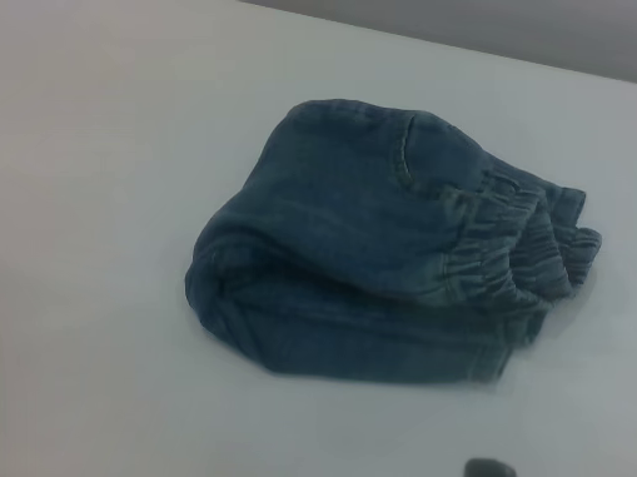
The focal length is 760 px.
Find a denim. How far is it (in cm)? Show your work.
Location: (382, 251)
Edge pixels: (243, 187), (534, 336)
Size in pixels = √((534 - 243)² + (336 - 187)²) = 327 px
Physical size ≈ 24.1 cm
Distance from the camera = focal length · physical size / size in pixels = 760 · 24.1 / 327 = 56.0 cm
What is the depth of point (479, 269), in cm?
47.9
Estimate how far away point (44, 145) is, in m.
0.68
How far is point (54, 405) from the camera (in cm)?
50.2
